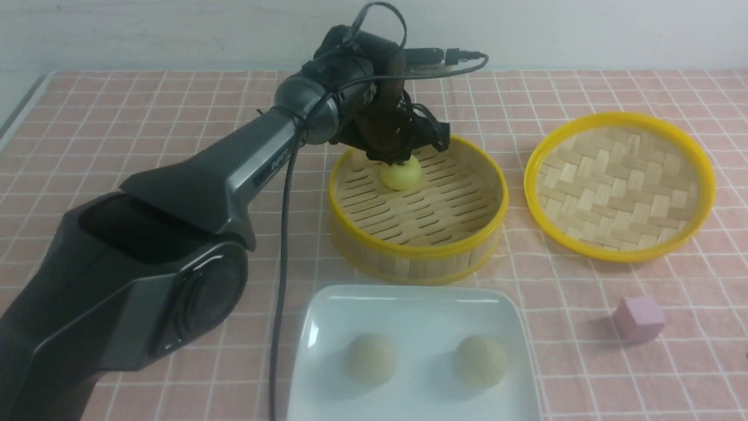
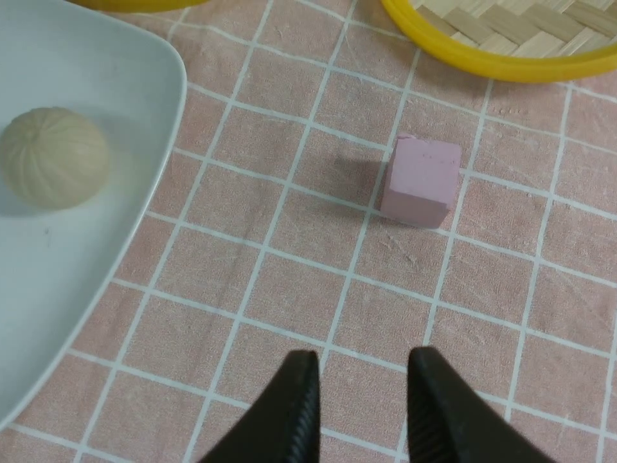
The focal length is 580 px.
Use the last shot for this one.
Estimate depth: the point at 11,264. Looking through the camera, the point at 11,264 is about 30.3 cm away.
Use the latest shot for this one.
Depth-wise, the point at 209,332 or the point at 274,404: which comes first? Between the point at 209,332 and the point at 274,404, the one closer to the camera is the point at 274,404.
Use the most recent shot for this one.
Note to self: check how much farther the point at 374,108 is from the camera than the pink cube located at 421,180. Compared with the pink cube located at 421,180, the point at 374,108 is farther from the lens by 5.3 cm.
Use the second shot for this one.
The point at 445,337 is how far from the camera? The z-distance from the camera to the point at 445,337 is 29.9 cm.
